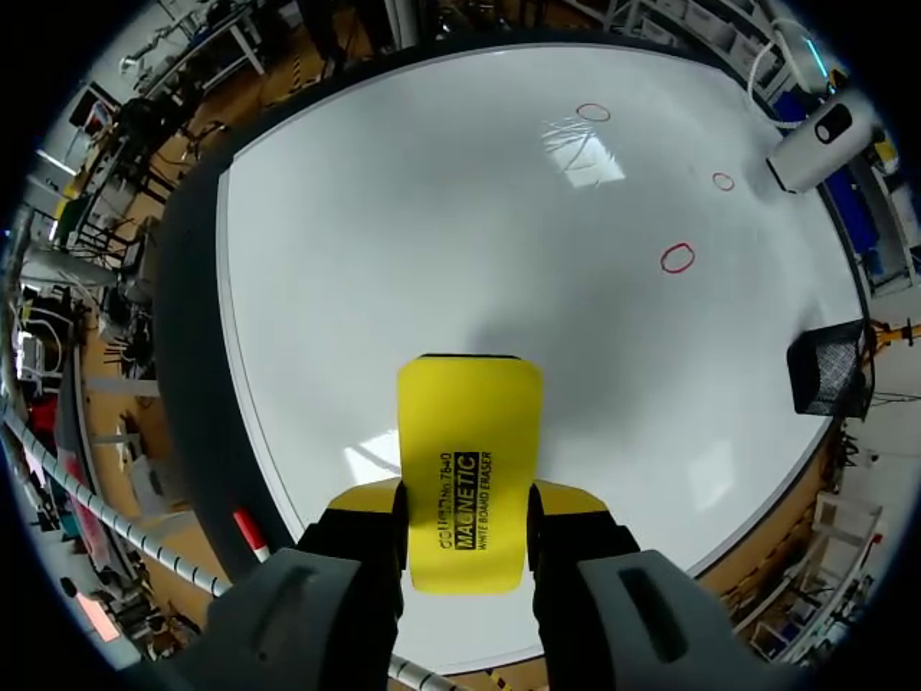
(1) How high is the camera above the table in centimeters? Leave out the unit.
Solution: 18.5
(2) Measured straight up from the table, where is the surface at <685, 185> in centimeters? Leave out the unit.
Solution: 0.0
